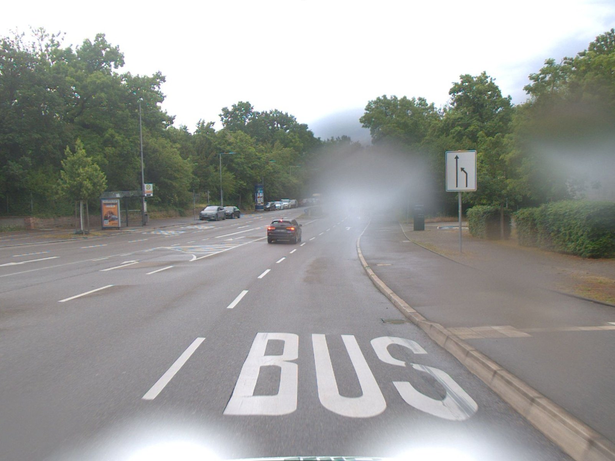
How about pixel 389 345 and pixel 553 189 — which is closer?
pixel 389 345

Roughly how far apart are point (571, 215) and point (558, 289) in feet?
33.9

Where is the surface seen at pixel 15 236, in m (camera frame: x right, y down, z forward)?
(-17.95, 0.36, 37.96)

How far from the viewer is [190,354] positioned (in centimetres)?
746

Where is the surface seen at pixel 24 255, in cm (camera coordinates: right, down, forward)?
(-1119, 95, 2441)

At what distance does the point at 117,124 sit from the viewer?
5846cm

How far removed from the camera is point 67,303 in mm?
11660

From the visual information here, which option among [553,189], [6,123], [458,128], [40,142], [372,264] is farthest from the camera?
[458,128]

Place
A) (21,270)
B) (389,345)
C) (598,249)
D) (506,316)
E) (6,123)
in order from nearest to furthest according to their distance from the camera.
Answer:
(389,345), (506,316), (21,270), (598,249), (6,123)

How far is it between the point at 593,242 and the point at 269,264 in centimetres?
1113

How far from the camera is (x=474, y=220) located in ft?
127

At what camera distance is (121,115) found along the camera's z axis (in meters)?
53.6

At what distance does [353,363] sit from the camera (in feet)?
23.5

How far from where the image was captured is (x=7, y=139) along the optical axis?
148ft

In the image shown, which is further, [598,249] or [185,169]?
[185,169]

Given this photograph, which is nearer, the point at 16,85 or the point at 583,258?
the point at 583,258

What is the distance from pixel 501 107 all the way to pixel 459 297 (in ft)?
196

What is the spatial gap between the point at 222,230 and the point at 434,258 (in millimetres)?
29991

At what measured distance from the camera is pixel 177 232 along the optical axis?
48.3 m

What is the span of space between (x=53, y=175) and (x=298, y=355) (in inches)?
1772

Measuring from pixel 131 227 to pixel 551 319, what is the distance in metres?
45.8

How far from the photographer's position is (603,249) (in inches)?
799

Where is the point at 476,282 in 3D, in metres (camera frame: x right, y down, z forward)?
(4.22, 1.24, 15.60)
